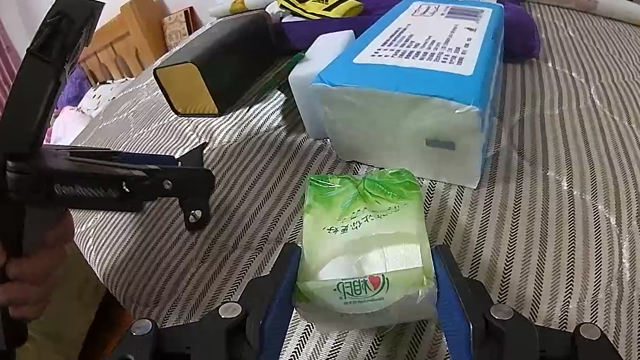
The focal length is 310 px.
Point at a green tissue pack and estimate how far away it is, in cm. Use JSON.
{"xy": [366, 264], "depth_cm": 10.6}
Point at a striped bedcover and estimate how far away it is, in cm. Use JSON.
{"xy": [613, 207], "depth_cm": 14.0}
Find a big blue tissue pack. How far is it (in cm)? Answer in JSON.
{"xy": [411, 96], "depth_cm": 13.7}
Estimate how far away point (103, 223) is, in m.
0.206
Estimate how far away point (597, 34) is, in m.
0.285
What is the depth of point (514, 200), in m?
0.158
